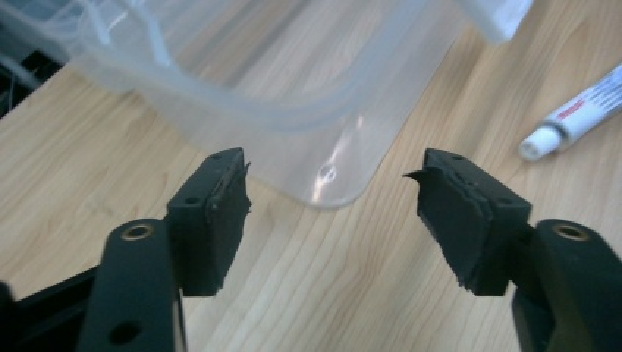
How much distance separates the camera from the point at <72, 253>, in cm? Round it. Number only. 23
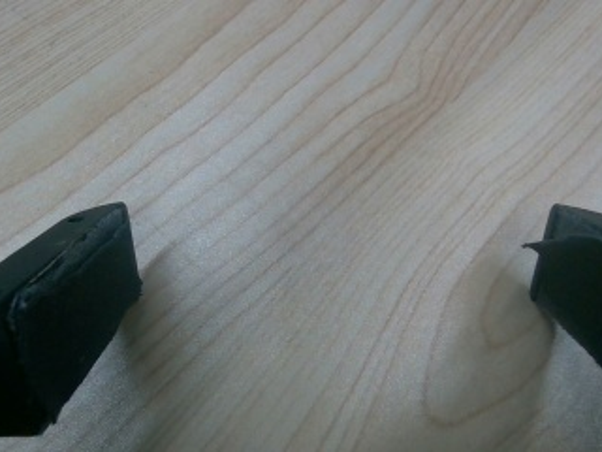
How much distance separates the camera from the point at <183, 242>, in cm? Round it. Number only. 10
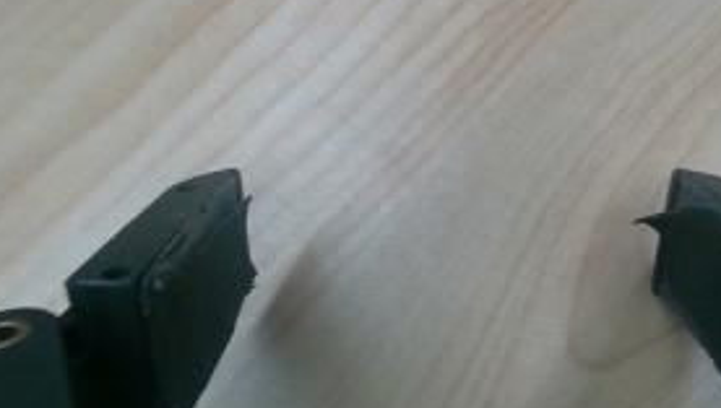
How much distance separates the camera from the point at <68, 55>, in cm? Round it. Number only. 14
